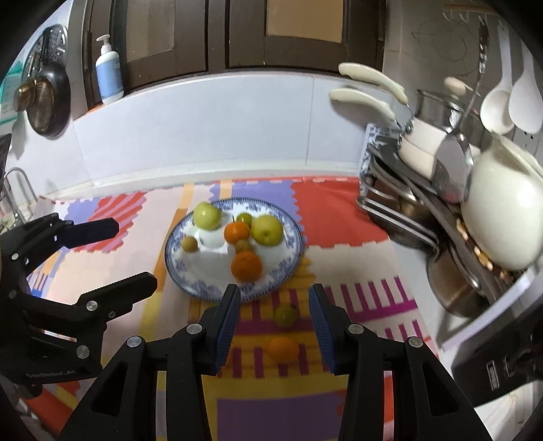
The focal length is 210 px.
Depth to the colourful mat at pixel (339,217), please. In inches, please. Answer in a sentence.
The colourful mat at pixel (339,217) lies at roughly 15.3in from the camera.
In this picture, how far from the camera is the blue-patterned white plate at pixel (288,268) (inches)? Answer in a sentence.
The blue-patterned white plate at pixel (288,268) lies at roughly 11.4in from the camera.
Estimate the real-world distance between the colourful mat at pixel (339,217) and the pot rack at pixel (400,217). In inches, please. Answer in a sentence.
Going straight from the colourful mat at pixel (339,217) to the pot rack at pixel (400,217) covers 4.9in.
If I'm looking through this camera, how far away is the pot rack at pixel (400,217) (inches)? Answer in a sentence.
The image puts the pot rack at pixel (400,217) at a depth of 11.5in.
